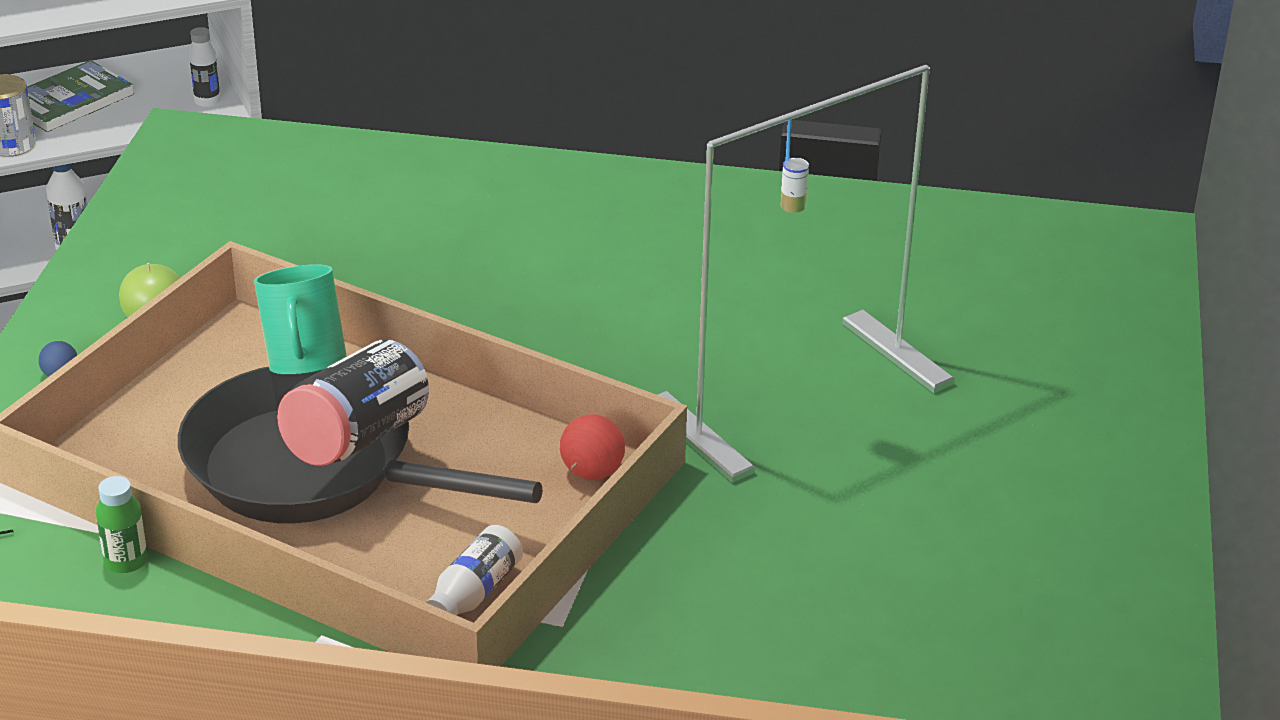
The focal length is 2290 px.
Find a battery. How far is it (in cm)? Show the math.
Position in the image: (794, 185)
Endpoints: (792, 212), (796, 158)
Apparent span = √((796 − 792)² + (212 − 158)²) = 54 px
Physical span ≈ 5.6 cm
Depth = focal length × physical span / apparent span = 2290 × 5.6 / 54 = 237.5 cm
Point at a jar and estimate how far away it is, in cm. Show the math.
Position in the image: (353, 403)
Endpoints: (285, 440), (422, 366)
Apparent span = √((422 − 285)² + (440 − 366)²) = 156 px
Physical span ≈ 16.4 cm
Depth = focal length × physical span / apparent span = 2290 × 16.4 / 156 = 240.7 cm
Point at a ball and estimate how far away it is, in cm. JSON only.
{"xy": [55, 356], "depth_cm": 250.2}
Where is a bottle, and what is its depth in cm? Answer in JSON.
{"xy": [120, 526], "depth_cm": 223.9}
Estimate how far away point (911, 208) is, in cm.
247.3
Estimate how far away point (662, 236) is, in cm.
278.2
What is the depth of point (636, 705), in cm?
164.0
